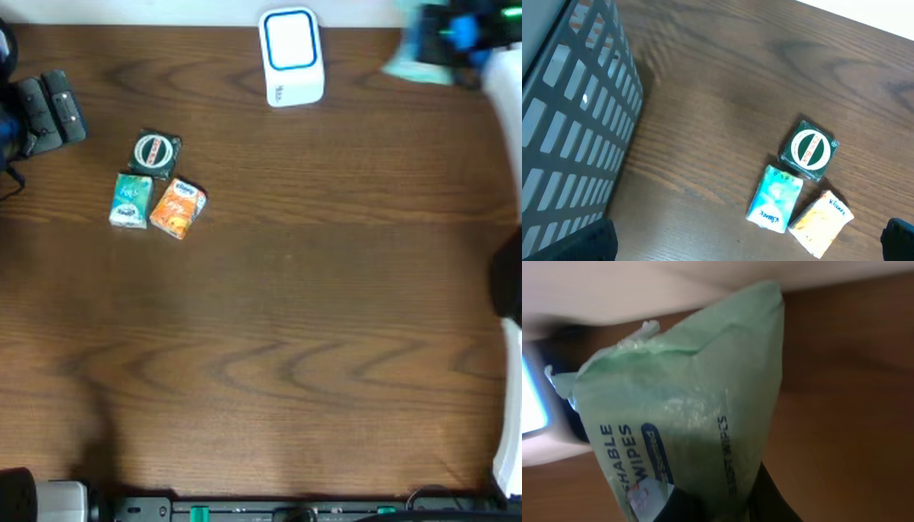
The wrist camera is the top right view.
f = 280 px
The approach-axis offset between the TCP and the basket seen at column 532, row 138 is 6 cm.
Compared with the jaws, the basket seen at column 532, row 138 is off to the left.
